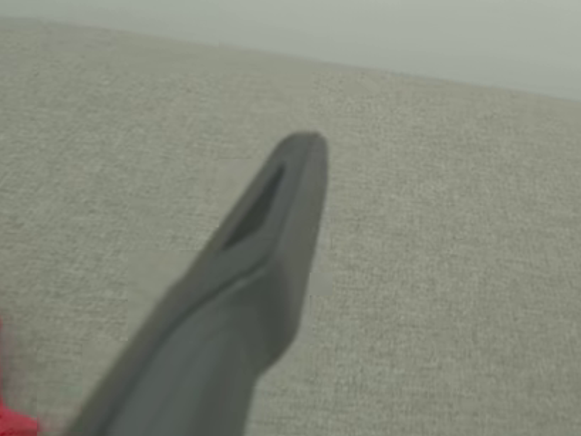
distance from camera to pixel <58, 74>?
43.1 cm.
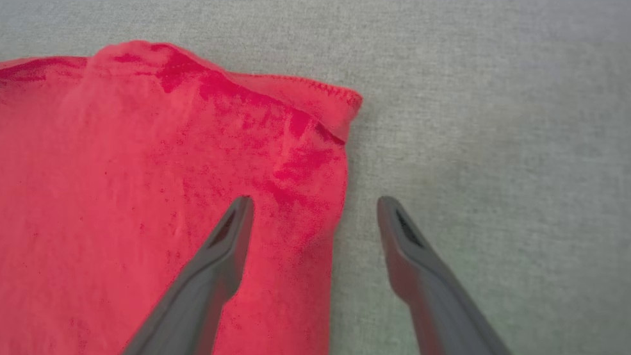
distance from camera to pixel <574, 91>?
15.3 cm.
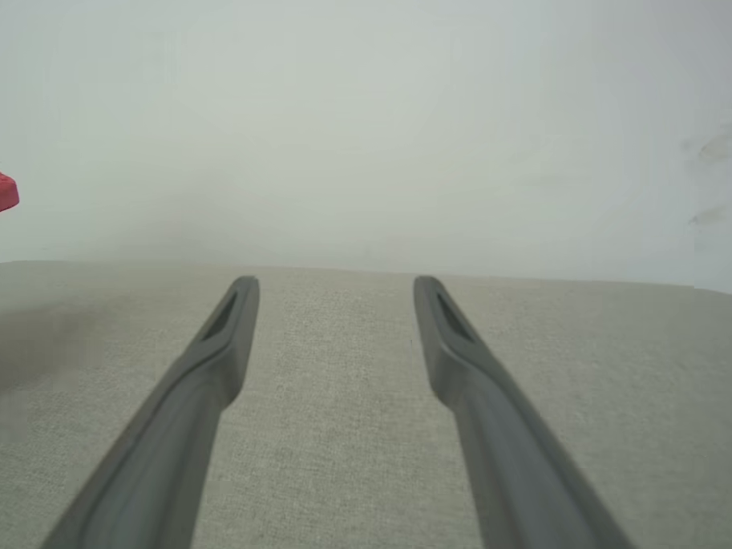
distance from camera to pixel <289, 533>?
21.6 cm.
